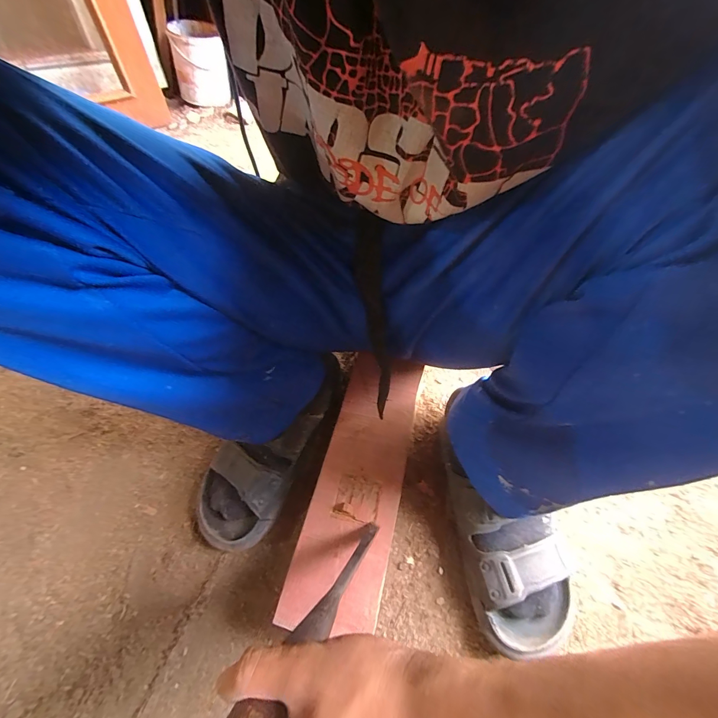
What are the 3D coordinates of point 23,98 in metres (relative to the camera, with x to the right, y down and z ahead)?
(-0.158, -0.123, 0.160)

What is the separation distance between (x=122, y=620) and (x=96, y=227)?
16.71 inches

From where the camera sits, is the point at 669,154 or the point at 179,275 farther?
the point at 179,275

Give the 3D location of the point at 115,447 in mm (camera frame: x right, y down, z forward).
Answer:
(-354, 127, 521)

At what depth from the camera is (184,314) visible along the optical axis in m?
0.26

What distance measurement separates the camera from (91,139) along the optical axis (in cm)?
18.3

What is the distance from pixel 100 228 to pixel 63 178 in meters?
0.03

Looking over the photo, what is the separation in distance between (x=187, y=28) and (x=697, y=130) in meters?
1.61

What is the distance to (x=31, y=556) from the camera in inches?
17.27

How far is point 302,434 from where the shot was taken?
457mm

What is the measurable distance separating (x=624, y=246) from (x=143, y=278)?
10.30 inches

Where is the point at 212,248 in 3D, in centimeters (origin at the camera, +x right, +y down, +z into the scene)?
(-10.5, -7.9, 24.9)

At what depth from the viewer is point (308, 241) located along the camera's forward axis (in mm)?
312

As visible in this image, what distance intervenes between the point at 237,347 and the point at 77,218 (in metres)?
0.16

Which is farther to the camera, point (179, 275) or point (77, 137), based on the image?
point (179, 275)

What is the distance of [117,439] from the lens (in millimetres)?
527

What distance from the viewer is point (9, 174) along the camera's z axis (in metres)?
0.15

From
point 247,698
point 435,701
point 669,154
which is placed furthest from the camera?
point 247,698

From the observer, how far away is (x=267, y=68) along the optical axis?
0.22 m

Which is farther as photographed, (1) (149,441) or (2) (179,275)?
(1) (149,441)

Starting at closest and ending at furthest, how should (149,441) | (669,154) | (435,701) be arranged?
(669,154)
(435,701)
(149,441)

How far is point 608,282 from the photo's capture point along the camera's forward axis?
172mm

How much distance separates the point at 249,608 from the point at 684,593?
47.8 centimetres
